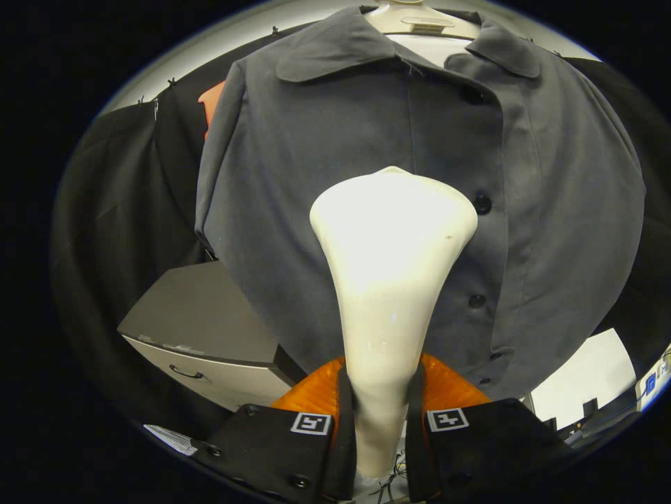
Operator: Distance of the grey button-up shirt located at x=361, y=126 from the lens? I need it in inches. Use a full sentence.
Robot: The camera sees the grey button-up shirt located at x=361, y=126 at a depth of 5.0 in.
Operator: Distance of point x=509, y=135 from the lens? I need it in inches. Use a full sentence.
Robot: The camera sees point x=509, y=135 at a depth of 3.9 in.
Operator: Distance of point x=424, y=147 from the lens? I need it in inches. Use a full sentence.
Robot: The camera sees point x=424, y=147 at a depth of 4.8 in.
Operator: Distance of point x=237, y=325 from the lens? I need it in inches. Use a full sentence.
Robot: The camera sees point x=237, y=325 at a depth of 12.1 in.
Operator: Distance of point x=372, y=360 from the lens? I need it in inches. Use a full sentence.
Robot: The camera sees point x=372, y=360 at a depth of 3.9 in.
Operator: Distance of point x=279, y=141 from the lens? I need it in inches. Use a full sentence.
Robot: The camera sees point x=279, y=141 at a depth of 5.6 in.
